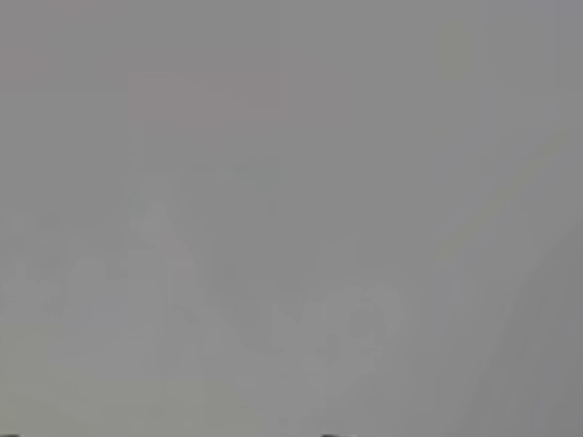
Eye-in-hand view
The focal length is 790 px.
[INFO] estimated 3D distance, the spot at 116,399 to the spot at 56,238: 0.128 metres.
[INFO] the spot at 56,238 range from camera: 0.571 metres.
[INFO] direct distance the spot at 17,97–the spot at 20,392: 0.226 metres.
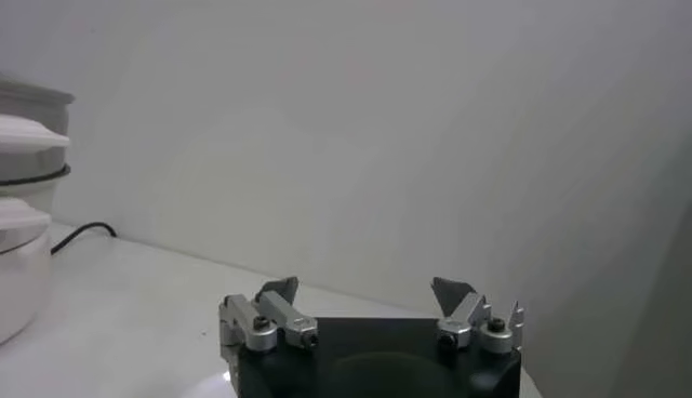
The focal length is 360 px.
[INFO] estimated 3D distance, the spot at 0,284 to the spot at 53,223: 0.402 metres.
[INFO] the spot at 53,223 range from camera: 0.604 metres.
[INFO] direct distance the spot at 197,295–the spot at 425,376: 0.405 metres.
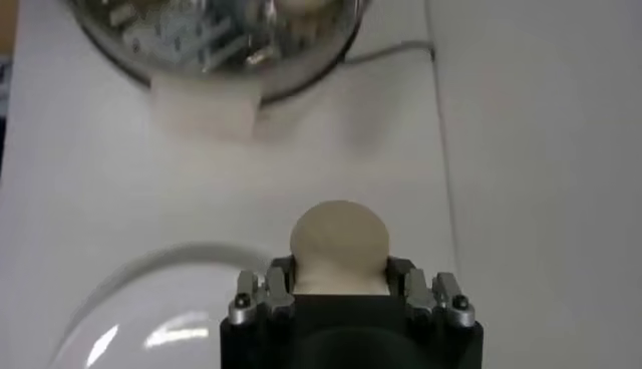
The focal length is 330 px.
[INFO] estimated 3D distance, the spot at 450,313 to the spot at 586,161: 0.251 metres.
[INFO] the spot at 549,227 range from camera: 0.335 metres.
[INFO] direct distance the spot at 549,227–the spot at 131,316: 0.476 metres.
